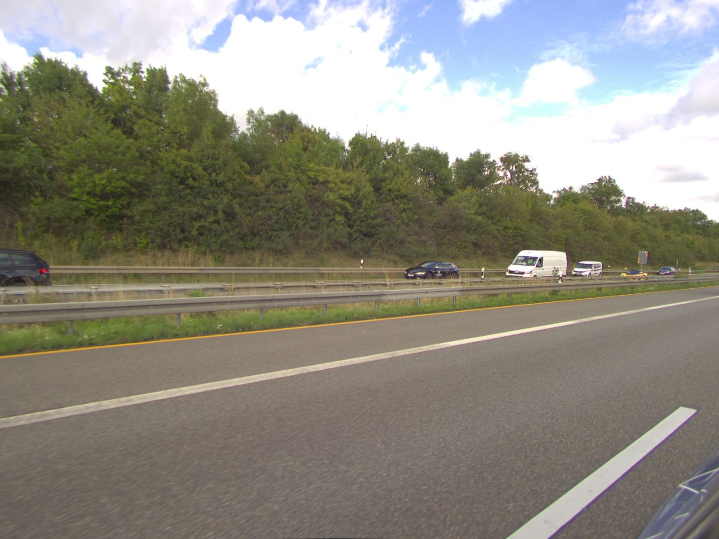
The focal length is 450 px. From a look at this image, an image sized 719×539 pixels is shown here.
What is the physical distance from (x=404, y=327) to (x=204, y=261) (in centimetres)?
1710

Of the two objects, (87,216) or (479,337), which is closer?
(479,337)

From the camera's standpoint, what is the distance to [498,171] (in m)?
61.4

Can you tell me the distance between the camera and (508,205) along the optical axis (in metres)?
53.2

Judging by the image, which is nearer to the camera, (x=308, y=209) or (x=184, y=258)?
(x=184, y=258)

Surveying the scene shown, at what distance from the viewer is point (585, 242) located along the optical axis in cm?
6325

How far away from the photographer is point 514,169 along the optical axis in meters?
68.0

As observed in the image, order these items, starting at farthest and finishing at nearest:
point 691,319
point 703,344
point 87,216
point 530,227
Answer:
point 530,227, point 87,216, point 691,319, point 703,344

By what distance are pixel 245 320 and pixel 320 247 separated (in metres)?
23.4

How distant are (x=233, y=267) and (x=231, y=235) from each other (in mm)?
4091

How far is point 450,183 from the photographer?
5179 cm

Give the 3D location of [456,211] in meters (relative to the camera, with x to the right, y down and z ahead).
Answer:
(9.43, -5.48, 44.02)

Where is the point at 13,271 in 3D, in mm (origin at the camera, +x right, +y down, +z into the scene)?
(-9848, 40, 12189)

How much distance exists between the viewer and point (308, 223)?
104ft

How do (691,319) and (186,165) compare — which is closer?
(691,319)

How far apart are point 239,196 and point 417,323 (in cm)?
2094

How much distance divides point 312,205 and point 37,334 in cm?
2688

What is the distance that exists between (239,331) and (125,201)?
17613mm

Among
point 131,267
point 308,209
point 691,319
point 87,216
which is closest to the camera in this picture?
point 691,319

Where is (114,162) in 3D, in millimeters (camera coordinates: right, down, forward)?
(-15290, -6450, 27003)

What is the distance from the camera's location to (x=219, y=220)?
28.8 metres

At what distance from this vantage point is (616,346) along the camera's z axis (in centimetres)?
855

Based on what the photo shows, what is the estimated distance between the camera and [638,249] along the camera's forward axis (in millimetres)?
81528
